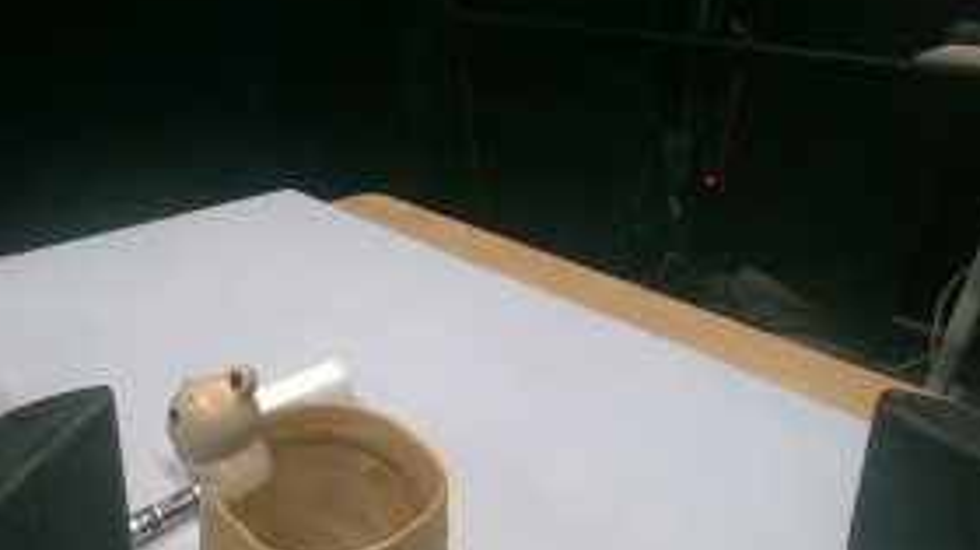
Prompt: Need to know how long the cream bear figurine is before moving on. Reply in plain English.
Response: I'd put the cream bear figurine at 3.5 cm.

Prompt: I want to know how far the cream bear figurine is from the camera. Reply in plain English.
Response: It's about 21.3 cm away.

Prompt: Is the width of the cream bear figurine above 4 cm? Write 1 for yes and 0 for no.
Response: 0

